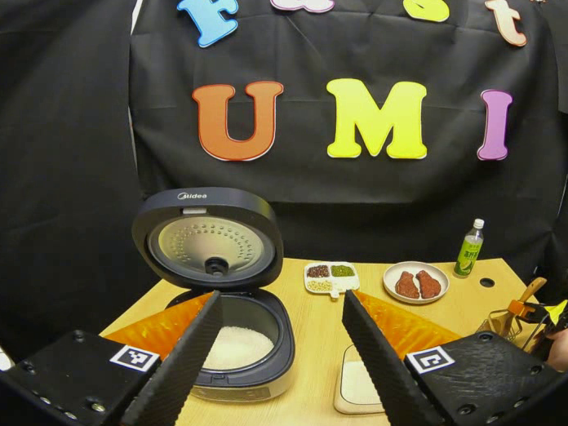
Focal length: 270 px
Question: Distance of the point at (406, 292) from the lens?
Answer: About 576 millimetres

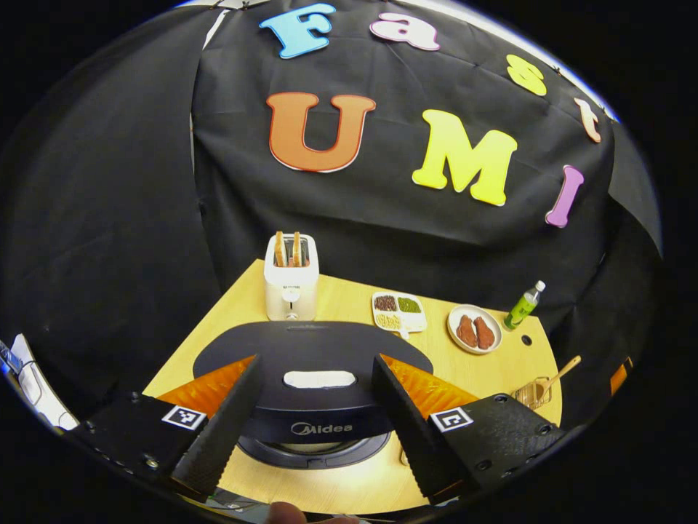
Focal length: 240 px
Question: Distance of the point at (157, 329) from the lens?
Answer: About 616 millimetres

